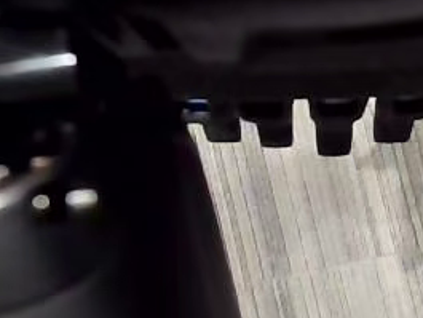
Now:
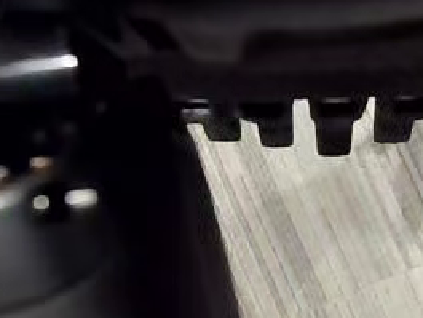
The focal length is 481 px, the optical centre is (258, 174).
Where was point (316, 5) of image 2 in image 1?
on the gripper
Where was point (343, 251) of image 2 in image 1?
[317, 228]
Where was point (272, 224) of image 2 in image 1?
[251, 188]
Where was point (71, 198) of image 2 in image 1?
on the gripper
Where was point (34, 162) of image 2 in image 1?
on the gripper
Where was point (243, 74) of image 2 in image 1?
on the gripper
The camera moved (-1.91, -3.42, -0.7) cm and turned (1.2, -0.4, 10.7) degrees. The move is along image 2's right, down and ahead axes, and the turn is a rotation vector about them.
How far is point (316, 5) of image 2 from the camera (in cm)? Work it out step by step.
Same point in image 1: it moves with the camera, so can't triangulate
Depth ≈ 5.1 cm
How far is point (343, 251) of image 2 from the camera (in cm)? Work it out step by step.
Same point in image 1: (317, 228)
Lens distortion: small
Corrected for the turn = (317, 228) rotated by (-1.2, 0.4, -10.7) degrees = (331, 226)
Disparity in y = 226 - 251 = -25 px
Pixels from centre = 226 - 174 = 52 px
Depth = (focal length * move down - pixels from centre * move ahead) / disparity = (481 * (-3.42) - 52 * (-0.7)) / (-25) = (-1645.02 - (-36.4)) / (-25) = -1608.62 / (-25) = 64.3 cm
